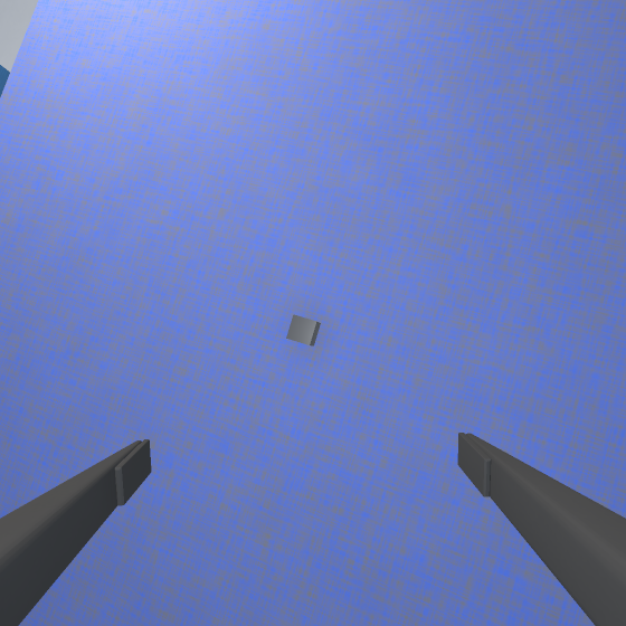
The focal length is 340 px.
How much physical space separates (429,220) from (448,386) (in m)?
0.18

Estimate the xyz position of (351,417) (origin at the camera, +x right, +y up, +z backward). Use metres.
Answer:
(0.043, -0.116, -0.374)

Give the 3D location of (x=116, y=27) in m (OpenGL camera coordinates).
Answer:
(-0.289, 0.421, -0.498)

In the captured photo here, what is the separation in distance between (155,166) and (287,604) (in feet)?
1.82

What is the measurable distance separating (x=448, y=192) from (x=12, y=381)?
612mm

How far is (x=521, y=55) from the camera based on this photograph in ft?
1.27

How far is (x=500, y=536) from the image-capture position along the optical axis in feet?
1.10

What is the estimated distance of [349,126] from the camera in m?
0.41

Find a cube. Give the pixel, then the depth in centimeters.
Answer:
(303, 330), 36.7 centimeters

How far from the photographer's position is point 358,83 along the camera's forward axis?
1.375ft

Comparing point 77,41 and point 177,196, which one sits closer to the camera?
point 177,196

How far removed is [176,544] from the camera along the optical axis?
0.39 m

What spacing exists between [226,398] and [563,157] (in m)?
0.47

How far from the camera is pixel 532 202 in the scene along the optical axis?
0.37 metres

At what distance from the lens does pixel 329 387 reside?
1.255ft

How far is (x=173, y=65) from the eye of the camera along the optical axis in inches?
18.57

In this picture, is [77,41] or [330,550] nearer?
[330,550]

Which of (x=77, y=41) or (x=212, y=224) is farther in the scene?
(x=77, y=41)
